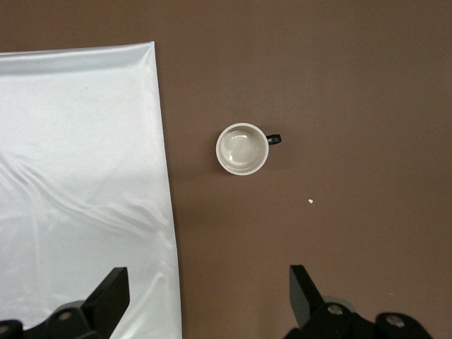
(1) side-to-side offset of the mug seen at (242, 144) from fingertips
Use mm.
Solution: 46mm right
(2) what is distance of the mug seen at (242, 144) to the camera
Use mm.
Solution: 570mm
